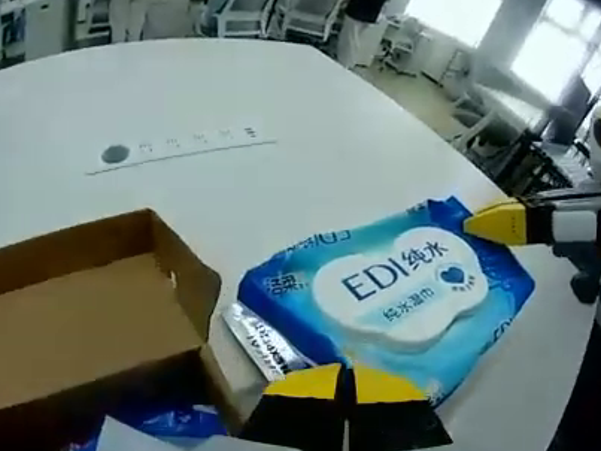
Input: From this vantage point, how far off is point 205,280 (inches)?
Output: About 6.7 in.
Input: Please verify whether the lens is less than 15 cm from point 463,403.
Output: no
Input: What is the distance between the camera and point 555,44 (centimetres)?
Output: It's about 253.9 cm away.
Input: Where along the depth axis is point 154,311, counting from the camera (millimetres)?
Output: 184 mm or so.
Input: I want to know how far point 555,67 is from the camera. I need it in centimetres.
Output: It's about 266.3 cm away.
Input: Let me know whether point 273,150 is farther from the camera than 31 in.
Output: no
